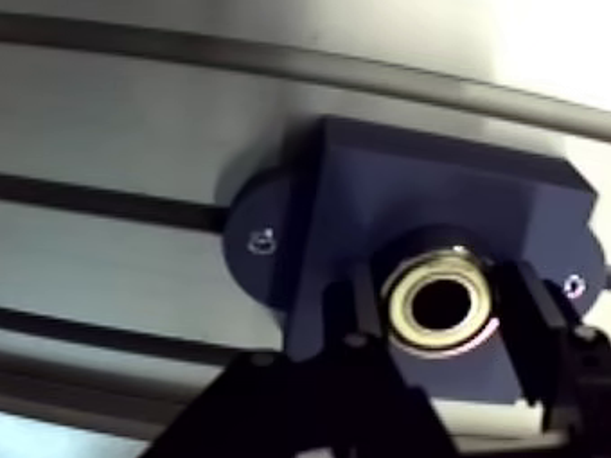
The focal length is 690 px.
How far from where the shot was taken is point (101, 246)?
207mm

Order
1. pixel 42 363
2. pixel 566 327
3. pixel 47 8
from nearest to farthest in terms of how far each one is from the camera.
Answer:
pixel 566 327
pixel 47 8
pixel 42 363

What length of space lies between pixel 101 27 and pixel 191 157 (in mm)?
45

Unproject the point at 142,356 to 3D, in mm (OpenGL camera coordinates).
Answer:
(-55, -43, -227)

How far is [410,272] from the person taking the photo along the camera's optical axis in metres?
0.173

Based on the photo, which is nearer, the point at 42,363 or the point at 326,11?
the point at 326,11

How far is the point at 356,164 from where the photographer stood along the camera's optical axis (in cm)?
16.8

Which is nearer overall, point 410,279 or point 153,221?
point 410,279

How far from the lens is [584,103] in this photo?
0.186 metres

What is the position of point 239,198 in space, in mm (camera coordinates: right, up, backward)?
(-18, 8, -192)

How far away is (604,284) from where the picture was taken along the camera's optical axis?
203mm

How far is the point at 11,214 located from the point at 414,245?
0.123 meters

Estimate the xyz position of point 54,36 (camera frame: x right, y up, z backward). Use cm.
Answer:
(-7.2, 5.5, -18.3)

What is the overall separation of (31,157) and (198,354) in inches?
3.39

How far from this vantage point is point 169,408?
23.5 centimetres

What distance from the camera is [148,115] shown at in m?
0.188

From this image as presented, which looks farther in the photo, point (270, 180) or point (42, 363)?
point (42, 363)

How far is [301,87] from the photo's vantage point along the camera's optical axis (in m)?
0.185

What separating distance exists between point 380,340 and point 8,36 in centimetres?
13.5

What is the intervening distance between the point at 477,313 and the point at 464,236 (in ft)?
0.068

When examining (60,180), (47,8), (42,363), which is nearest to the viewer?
(47,8)

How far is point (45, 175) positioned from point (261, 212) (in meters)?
0.066

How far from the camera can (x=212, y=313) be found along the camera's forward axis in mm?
218
